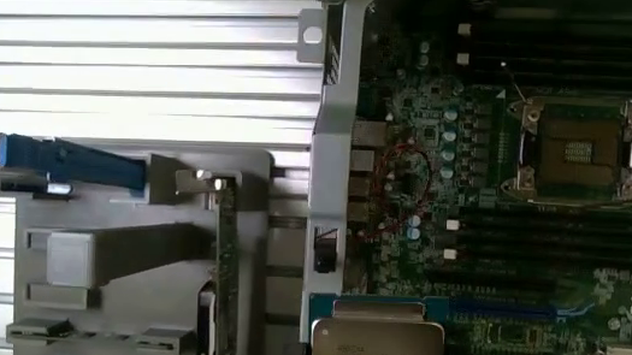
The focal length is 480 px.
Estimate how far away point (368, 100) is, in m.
0.355
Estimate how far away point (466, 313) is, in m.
0.353
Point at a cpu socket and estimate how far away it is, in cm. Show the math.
Position in the image: (585, 147)
Edge pixels: (578, 205), (582, 99)
Size in pixels = sqrt((582 - 578)^2 + (205 - 99)^2) = 106 px
Actual size ≈ 7.6 cm
Distance = focal length * actual size / size in pixels = 480 * 7.6 / 106 = 34.4 cm
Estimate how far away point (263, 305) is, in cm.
38.0
